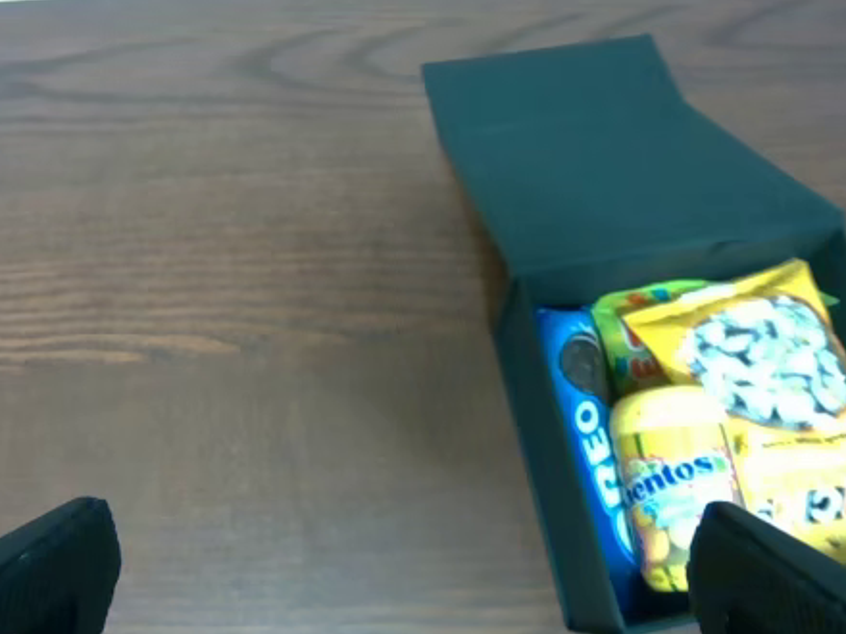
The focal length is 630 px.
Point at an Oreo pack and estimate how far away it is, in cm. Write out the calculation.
Position in the image: (568, 327)
Endpoints: (562, 309), (640, 603)
Apparent size = √((640 - 562)² + (603 - 309)²) = 304 px
Real size ≈ 15.9 cm
Distance = focal length · real size / apparent size = 630 · 15.9 / 304 = 33.0 cm
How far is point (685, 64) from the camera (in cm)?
51.3
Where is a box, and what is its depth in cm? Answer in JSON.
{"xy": [627, 198], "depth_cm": 39.1}
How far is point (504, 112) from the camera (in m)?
0.49
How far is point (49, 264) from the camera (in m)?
0.43
